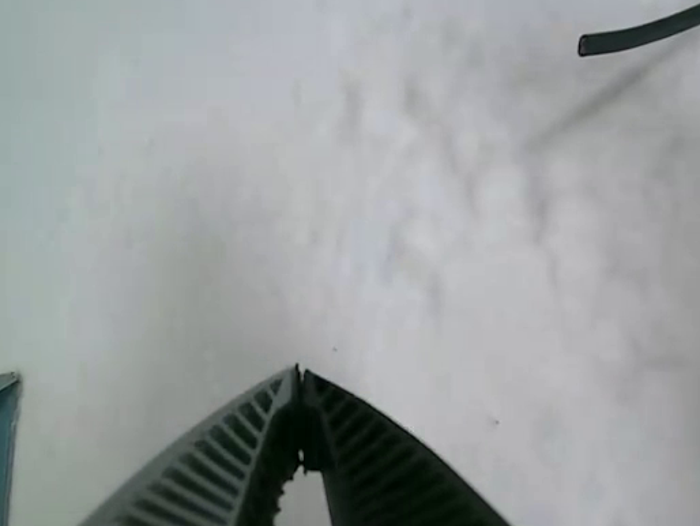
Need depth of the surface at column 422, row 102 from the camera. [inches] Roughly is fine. 8 inches
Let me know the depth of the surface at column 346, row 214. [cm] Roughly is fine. 19 centimetres
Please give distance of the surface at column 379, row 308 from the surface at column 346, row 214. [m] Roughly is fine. 0.03 metres
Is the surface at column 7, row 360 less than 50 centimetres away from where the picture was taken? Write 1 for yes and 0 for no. 1
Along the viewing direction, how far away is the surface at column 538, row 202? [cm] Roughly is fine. 17 centimetres
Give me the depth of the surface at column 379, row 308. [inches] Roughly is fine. 7 inches
